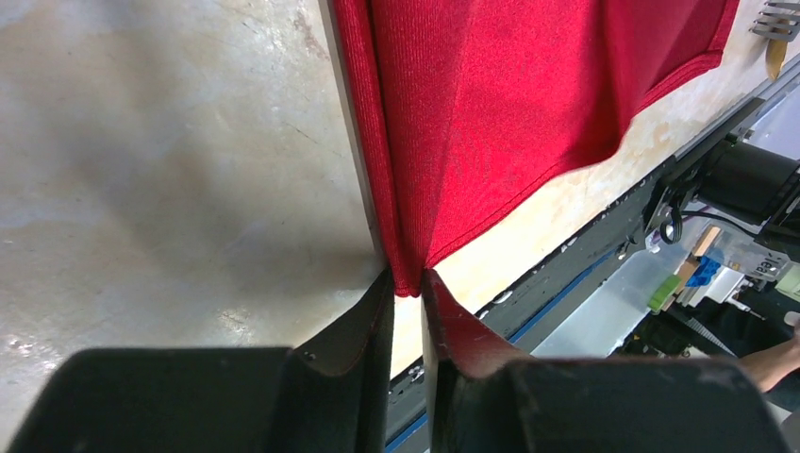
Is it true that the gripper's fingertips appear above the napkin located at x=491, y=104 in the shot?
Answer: No.
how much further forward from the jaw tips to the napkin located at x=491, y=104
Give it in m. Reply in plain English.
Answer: The forward offset of the napkin located at x=491, y=104 from the gripper's fingertips along the approach axis is 0.037 m.
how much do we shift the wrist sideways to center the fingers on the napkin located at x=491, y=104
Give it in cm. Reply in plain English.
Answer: The left-right offset of the napkin located at x=491, y=104 with respect to the end effector is 2.8 cm to the right.
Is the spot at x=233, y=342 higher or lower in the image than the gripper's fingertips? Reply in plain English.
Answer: The spot at x=233, y=342 is lower in the image.
